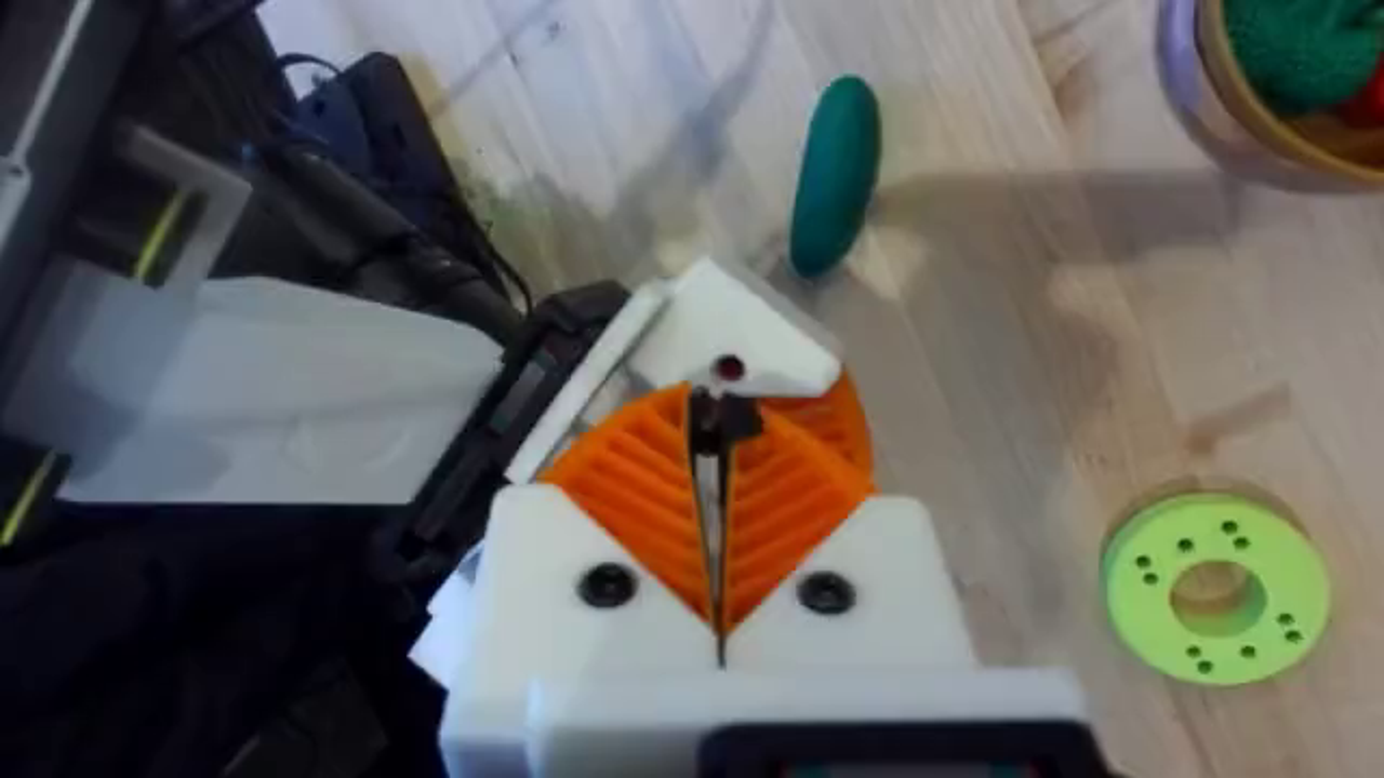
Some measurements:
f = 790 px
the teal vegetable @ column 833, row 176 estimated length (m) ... 0.090
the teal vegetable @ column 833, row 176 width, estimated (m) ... 0.035
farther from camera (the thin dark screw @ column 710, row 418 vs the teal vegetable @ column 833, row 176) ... teal vegetable
